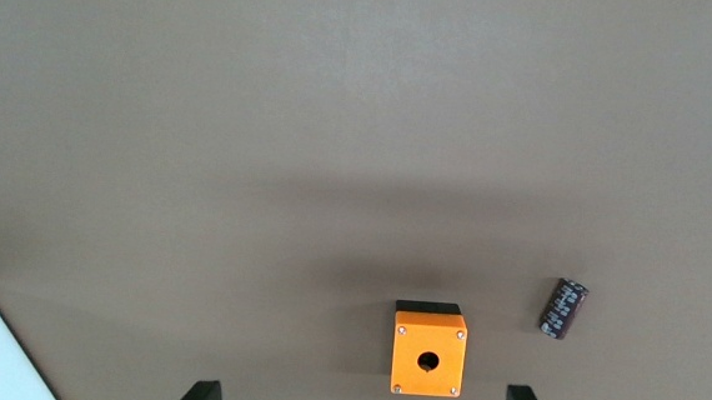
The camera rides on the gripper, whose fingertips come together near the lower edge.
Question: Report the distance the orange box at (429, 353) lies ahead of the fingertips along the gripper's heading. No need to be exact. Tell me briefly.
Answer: Approximately 0.33m.

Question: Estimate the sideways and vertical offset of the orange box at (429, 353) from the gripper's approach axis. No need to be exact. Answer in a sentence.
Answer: Shift 0.04m right and 0.12m down.

